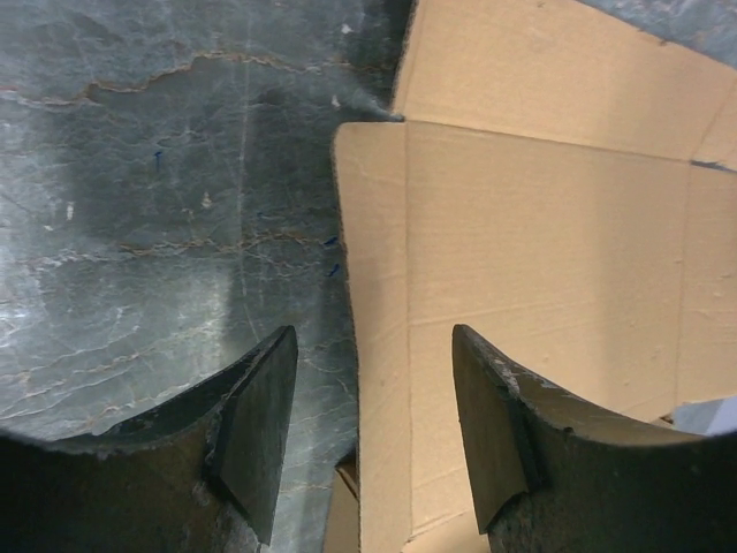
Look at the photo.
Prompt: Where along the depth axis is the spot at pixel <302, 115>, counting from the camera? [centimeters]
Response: The camera is 15.8 centimetres from the spot at pixel <302, 115>.

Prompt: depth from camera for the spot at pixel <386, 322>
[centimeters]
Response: About 16.0 centimetres from the camera.

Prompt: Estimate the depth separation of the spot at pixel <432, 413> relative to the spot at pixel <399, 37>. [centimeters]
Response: About 3.2 centimetres.

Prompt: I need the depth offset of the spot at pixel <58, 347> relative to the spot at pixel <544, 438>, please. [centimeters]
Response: Roughly 8.0 centimetres.

